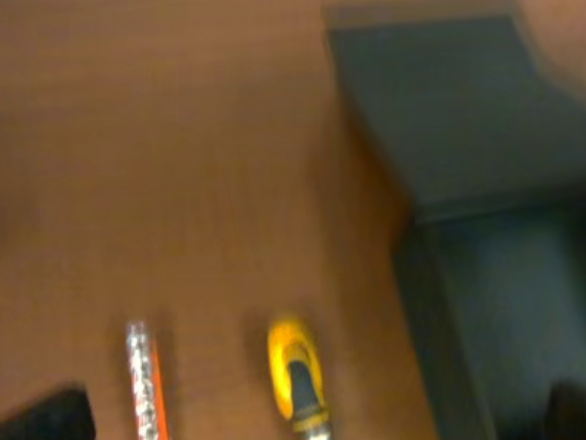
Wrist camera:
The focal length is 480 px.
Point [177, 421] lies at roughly 31.5 centimetres from the camera.
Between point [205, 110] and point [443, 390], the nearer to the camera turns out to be point [443, 390].
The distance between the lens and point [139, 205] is 37.4 centimetres.
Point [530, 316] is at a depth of 35.2 centimetres.
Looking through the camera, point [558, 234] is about 37.9 centimetres away.
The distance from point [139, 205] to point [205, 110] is 10.0 centimetres.
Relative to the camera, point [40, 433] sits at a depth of 8.0 centimetres.
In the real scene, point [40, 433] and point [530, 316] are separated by 35.3 centimetres, point to point.
